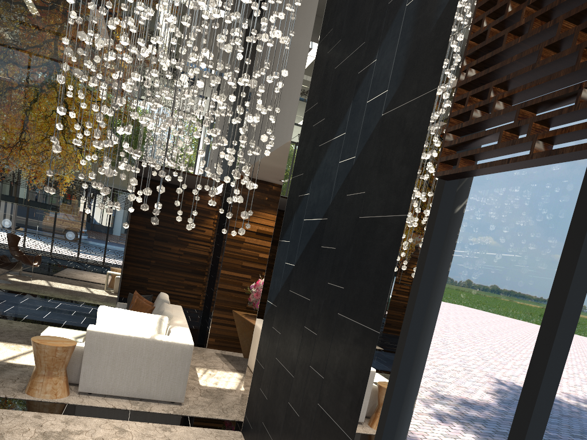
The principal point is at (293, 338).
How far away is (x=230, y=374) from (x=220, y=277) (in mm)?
1890

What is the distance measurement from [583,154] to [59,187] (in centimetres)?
770

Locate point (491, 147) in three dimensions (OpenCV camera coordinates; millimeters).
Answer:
(628, -607, 1568)

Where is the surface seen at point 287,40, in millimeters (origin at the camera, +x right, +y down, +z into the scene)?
(-34, -1688, 2796)

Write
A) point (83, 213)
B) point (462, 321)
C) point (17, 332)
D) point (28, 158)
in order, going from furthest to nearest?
point (83, 213), point (28, 158), point (17, 332), point (462, 321)

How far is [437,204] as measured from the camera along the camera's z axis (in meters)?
1.92

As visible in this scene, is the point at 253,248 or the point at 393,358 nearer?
the point at 393,358

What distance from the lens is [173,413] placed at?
4.89 m

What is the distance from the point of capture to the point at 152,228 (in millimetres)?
11511

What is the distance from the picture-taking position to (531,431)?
1.33 meters

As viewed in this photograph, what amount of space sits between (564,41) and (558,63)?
0.05m

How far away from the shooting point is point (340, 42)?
361 centimetres

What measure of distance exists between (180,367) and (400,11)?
11.8ft

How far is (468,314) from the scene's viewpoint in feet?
5.66

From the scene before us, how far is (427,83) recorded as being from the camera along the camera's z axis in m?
2.26

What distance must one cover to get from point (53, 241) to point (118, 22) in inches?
258

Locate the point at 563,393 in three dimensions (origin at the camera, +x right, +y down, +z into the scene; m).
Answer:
(0.71, 0.14, 1.30)

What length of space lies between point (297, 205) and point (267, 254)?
13.0 feet

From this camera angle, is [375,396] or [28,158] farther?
[28,158]

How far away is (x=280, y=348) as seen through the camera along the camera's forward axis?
3.94 m

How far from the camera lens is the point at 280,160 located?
5.79 meters

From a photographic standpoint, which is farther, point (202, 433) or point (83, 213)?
point (83, 213)

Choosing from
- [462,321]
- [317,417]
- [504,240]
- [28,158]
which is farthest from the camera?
[28,158]
